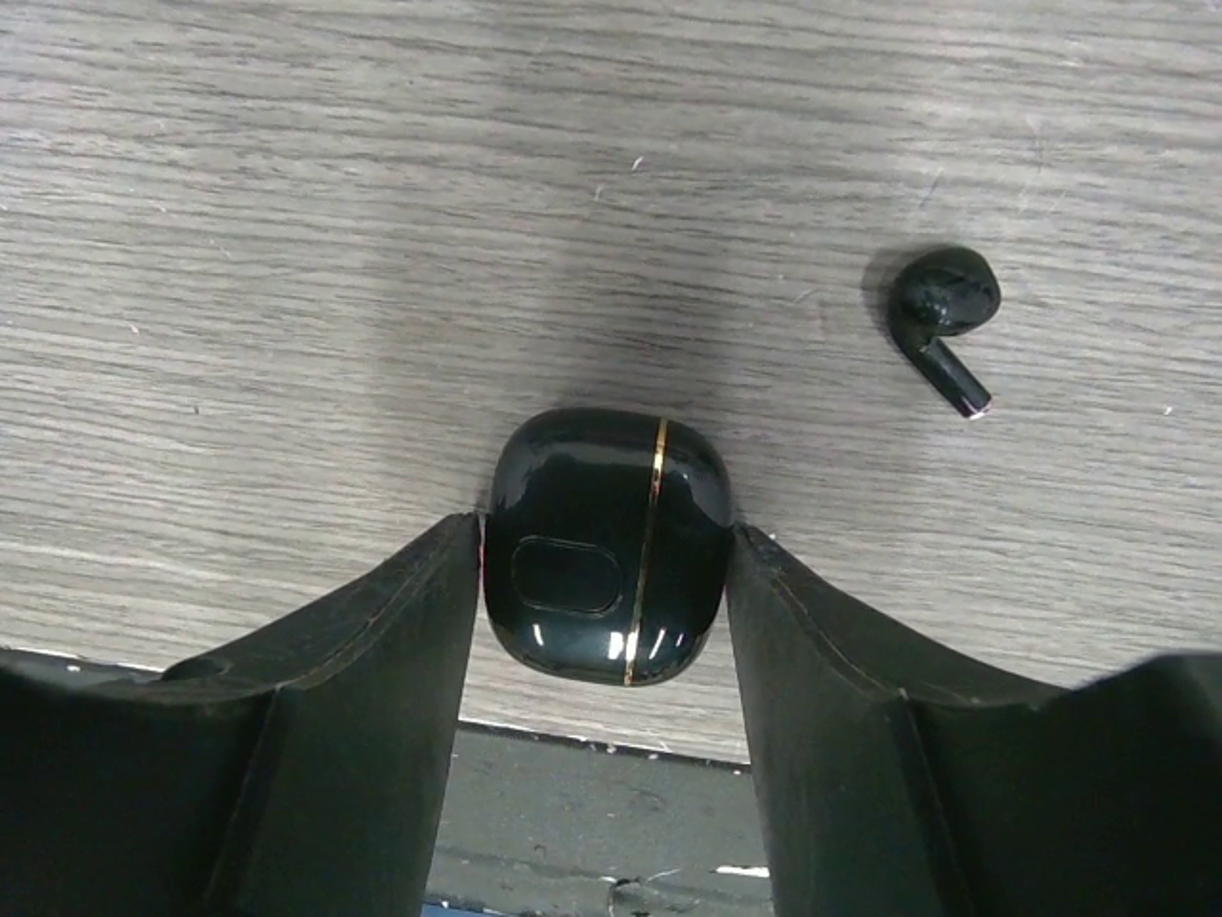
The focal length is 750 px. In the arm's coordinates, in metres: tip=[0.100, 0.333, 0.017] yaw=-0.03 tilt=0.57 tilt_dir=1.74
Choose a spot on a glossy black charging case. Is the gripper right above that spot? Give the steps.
Glossy black charging case: pixel (608, 514)
Going straight down, the gripper lands at: (599, 548)
Offset right in the picture: about 0.004 m
Offset up in the picture: about 0.014 m
Picture right, in the arm's axes = (cos(yaw), sin(yaw)) = (cos(-0.03), sin(-0.03)) = (1.000, -0.030)
Picture up, in the arm's axes = (-sin(yaw), cos(yaw)) = (0.030, 1.000)
Move = offset right * picture right + offset up * picture up = 0.004 * (1.000, -0.030) + 0.014 * (0.030, 1.000) = (0.004, 0.014) m
New position = tip + move = (0.100, 0.333) + (0.004, 0.014) = (0.104, 0.347) m
Length of the move = sqrt(0.004^2 + 0.014^2) = 0.015 m
Lined up (within 0.02 m)? 0.015 < 0.02, so yes
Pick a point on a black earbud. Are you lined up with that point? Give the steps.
Black earbud: pixel (944, 295)
Going straight down, the gripper lands at: (599, 548)
Offset right in the picture: about 0.058 m
Offset up in the picture: about 0.051 m
Picture right, in the arm's axes = (cos(yaw), sin(yaw)) = (cos(-0.03), sin(-0.03)) = (1.000, -0.030)
Picture up, in the arm's axes = (-sin(yaw), cos(yaw)) = (0.030, 1.000)
Move = offset right * picture right + offset up * picture up = 0.058 * (1.000, -0.030) + 0.051 * (0.030, 1.000) = (0.060, 0.049) m
New position = tip + move = (0.100, 0.333) + (0.060, 0.049) = (0.160, 0.382) m
Length of the move = sqrt(0.060^2 + 0.049^2) = 0.077 m
Lined up (within 0.02 m)? 0.077 >= 0.02, so no
